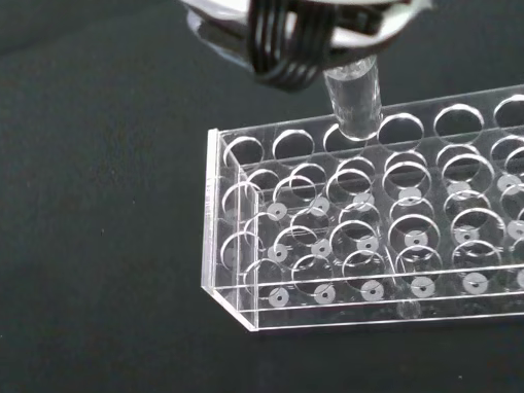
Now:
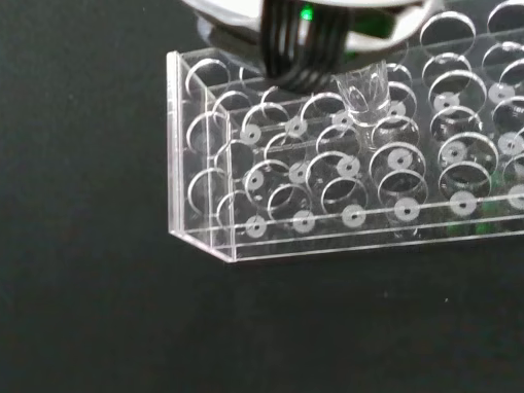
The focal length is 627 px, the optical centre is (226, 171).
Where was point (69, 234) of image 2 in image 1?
[100, 297]
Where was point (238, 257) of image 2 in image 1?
[260, 326]
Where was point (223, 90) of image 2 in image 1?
[255, 167]
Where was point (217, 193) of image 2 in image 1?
[244, 262]
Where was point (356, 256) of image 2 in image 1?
[374, 329]
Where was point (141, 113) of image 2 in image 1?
[176, 189]
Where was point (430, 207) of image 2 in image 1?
[445, 281]
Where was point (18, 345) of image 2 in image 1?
out of view
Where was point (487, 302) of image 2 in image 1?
[499, 378]
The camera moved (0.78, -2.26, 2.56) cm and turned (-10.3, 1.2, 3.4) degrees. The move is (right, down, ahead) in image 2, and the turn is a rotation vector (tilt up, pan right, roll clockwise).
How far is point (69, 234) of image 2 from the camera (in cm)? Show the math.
In image 1: (100, 297)
Lens distortion: small
With the camera's turn undone = (100, 297) rotated by (10.3, -1.2, -3.4) degrees = (93, 190)
Parallax in y = 190 - 234 = -44 px
Pixels from centre = 190 - 171 = 19 px
Depth = (focal length × move down - pixels from centre × move ahead) / parallax = (627 × (-2.26) - 19 × 2.56) / (-44) = (-1417.02 - 48.64) / (-44) = -1465.66 / (-44) = 33.3 cm
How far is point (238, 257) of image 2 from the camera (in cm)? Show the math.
In image 1: (260, 326)
Lens distortion: small
With the camera's turn undone = (260, 326) rotated by (10.3, -1.2, -3.4) degrees = (252, 208)
Parallax in y = 208 - 257 = -49 px
Pixels from centre = 208 - 171 = 37 px
Depth = (focal length × move down - pixels from centre × move ahead) / parallax = (627 × (-2.26) - 37 × 2.56) / (-49) = (-1417.02 - 94.72) / (-49) = -1511.74 / (-49) = 30.9 cm
